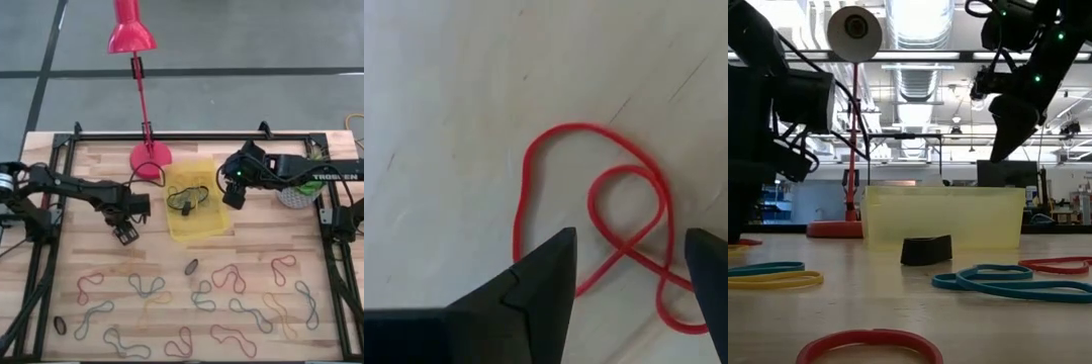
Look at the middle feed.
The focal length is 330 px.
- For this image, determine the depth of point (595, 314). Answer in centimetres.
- I'd say 11.9cm.
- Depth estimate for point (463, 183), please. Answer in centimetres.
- It's roughly 11.0cm from the lens.
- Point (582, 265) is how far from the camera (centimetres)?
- 11.2cm, roughly.
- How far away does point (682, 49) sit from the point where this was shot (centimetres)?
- 7.8cm from the camera.
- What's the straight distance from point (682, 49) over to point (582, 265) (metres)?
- Straight line: 0.074m.
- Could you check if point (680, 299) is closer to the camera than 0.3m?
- Yes.
